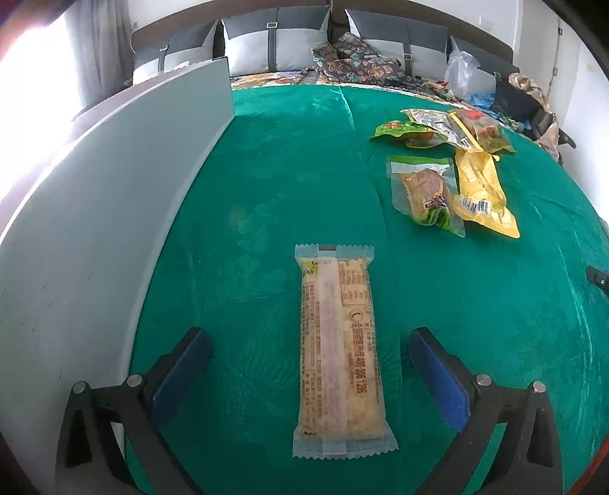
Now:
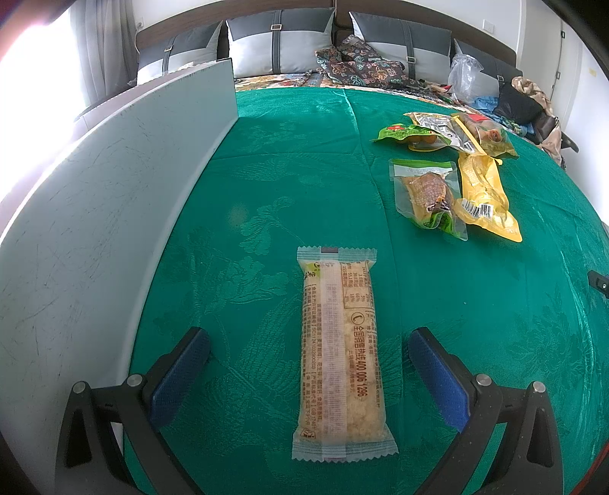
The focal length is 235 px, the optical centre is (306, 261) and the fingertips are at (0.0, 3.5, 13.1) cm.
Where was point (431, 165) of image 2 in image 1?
[427, 162]
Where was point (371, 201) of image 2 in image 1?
[368, 198]
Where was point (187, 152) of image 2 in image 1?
[186, 149]
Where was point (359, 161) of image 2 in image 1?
[355, 158]
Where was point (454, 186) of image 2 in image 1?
[451, 182]
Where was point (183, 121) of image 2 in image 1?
[181, 119]
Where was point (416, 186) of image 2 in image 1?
[413, 183]
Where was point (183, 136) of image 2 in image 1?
[181, 134]
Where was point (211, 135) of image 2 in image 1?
[207, 134]
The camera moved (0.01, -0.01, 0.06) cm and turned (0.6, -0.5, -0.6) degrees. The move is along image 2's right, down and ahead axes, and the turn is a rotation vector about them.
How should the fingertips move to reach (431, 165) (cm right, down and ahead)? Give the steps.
Match in image 1: (427, 162)
Lens distortion: too large to triangulate
Depth: about 19.9 cm
Right of the camera: about 12.6 cm
Down from the camera: about -9.7 cm
From the fingertips = (right, down, depth) - fingertips = (12.6, -9.7, 19.9) - (0.0, 3.5, 13.1) = (12.6, -13.2, 6.8) cm
Between the fingers? no
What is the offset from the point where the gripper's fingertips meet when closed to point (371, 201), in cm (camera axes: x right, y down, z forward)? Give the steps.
Match in image 1: (368, 198)
Lens distortion: small
Without the rotation = (368, 198) rotated by (-0.6, 0.5, 0.6) degrees = (371, 201)
Shift in x = 371 - 371 = 0 px, too small to triangulate
Depth: about 17.3 cm
Right of the camera: about 5.1 cm
Down from the camera: about -4.6 cm
From the fingertips = (right, down, depth) - fingertips = (5.1, -4.6, 17.3) - (0.0, 3.5, 13.1) = (5.1, -8.1, 4.2) cm
Between the fingers? no
